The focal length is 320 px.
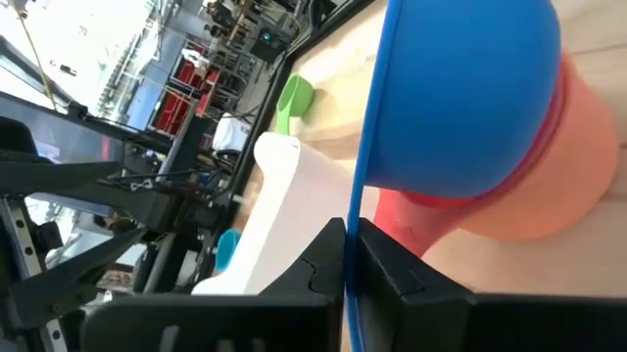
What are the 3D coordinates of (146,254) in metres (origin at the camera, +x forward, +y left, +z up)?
(0.993, 0.548, -0.239)

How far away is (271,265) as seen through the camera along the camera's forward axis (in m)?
0.21

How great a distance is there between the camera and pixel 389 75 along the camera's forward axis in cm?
7.9

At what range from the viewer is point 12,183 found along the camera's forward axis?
20.4cm

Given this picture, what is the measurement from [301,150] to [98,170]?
0.499ft

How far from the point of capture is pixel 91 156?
2.996ft

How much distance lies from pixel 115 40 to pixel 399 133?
5.06 meters

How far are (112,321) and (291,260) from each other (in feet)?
0.60

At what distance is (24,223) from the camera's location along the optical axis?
0.21 metres

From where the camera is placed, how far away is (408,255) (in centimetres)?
7.4

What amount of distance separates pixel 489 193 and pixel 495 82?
0.147ft

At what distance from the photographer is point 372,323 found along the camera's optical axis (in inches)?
2.93

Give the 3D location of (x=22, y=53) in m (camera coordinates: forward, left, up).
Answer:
(3.031, 2.891, 1.235)

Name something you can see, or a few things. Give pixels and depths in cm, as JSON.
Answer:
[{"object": "bowl", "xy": [460, 88], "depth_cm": 8.0}]

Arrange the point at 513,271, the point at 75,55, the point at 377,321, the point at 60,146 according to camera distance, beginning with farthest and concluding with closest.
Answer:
the point at 75,55 > the point at 60,146 > the point at 513,271 > the point at 377,321

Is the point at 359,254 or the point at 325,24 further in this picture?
the point at 325,24

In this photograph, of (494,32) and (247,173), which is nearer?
(494,32)

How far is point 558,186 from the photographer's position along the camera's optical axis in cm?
11.4
